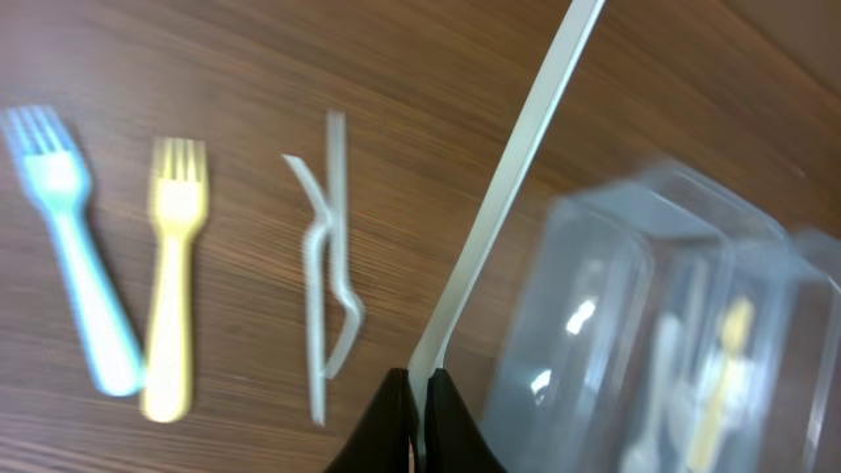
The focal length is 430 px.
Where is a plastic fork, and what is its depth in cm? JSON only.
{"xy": [179, 168], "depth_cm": 24.8}
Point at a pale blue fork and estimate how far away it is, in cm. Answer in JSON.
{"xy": [47, 159], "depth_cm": 22.5}
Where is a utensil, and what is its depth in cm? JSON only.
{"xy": [637, 453], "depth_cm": 36.2}
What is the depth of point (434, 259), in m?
0.303
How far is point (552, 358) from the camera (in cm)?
33.5
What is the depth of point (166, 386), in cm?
24.0
